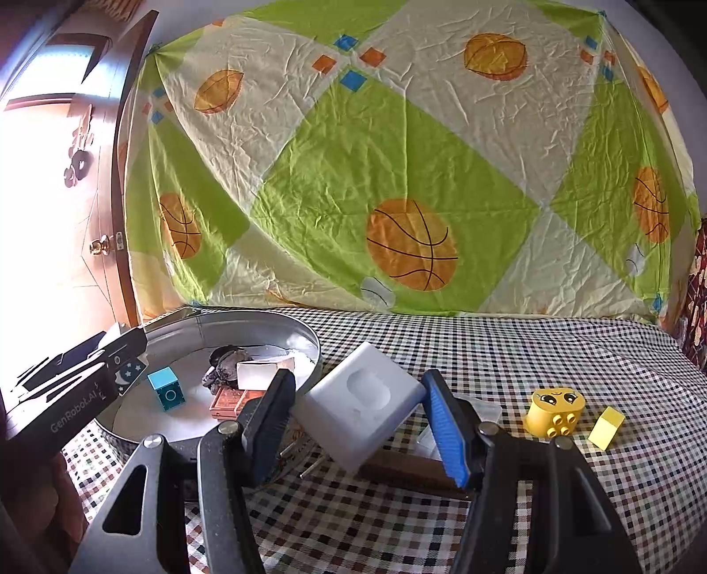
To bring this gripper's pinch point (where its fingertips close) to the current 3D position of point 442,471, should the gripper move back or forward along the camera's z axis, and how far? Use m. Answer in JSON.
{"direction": "forward", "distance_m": 0.025}

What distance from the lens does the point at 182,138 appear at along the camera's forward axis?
17.95 inches

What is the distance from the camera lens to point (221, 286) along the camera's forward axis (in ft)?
1.801

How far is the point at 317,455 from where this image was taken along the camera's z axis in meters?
0.200

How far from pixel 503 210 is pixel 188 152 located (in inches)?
26.29

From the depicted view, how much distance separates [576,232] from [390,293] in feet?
1.234

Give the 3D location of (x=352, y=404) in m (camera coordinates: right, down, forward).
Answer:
(-0.002, 0.039, 0.101)

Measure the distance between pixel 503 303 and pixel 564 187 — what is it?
24.8cm

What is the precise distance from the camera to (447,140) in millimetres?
363

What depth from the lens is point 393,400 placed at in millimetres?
101

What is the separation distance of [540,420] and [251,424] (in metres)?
0.236

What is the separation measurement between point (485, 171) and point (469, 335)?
0.881 ft

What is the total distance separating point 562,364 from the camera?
290 millimetres

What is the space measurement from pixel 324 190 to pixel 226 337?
286 millimetres

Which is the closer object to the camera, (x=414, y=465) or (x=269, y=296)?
(x=414, y=465)

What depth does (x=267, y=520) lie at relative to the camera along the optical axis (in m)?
0.135

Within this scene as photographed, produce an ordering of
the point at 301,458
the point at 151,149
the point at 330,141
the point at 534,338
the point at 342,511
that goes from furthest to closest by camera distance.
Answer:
the point at 151,149
the point at 330,141
the point at 534,338
the point at 301,458
the point at 342,511

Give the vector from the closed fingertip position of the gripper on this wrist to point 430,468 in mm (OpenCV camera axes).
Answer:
(49, 77, 28)

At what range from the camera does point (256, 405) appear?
84mm

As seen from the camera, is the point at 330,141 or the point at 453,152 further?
the point at 330,141

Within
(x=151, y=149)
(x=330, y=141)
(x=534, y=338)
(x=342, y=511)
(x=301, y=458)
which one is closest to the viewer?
(x=342, y=511)

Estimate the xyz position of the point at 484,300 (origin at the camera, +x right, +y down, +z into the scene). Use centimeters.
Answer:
(23.1, -0.7, 45.2)

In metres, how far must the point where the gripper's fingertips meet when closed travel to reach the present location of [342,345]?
0.269

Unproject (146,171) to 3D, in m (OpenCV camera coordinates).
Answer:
(-0.553, -0.350, 0.489)

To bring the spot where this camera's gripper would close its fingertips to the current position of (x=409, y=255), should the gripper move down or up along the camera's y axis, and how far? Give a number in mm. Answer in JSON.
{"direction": "up", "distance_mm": 117}

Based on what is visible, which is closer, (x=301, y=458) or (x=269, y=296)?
(x=301, y=458)

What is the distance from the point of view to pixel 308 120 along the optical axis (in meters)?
0.393
